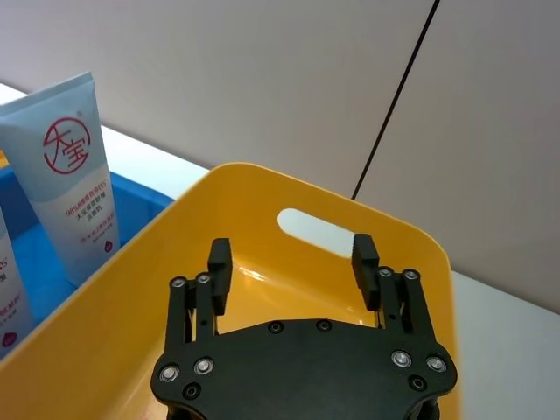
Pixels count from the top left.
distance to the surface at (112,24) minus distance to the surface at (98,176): 146 millimeters
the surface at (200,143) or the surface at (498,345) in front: the surface at (498,345)
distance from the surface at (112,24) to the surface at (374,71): 307 millimeters
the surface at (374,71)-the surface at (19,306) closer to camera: the surface at (19,306)
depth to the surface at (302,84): 358 millimeters
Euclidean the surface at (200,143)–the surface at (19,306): 283 millimeters
